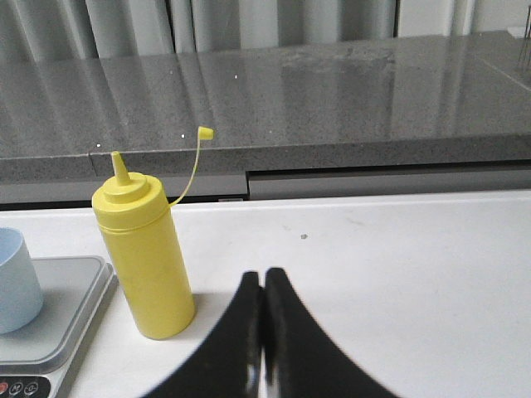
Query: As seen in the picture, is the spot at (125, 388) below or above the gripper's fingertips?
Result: below
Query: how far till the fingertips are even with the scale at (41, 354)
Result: 0.199 meters
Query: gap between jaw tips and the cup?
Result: 0.358 meters
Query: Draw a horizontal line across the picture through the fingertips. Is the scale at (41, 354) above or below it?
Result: below
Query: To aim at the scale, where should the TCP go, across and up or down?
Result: 0.205 meters left, then 0.201 meters down
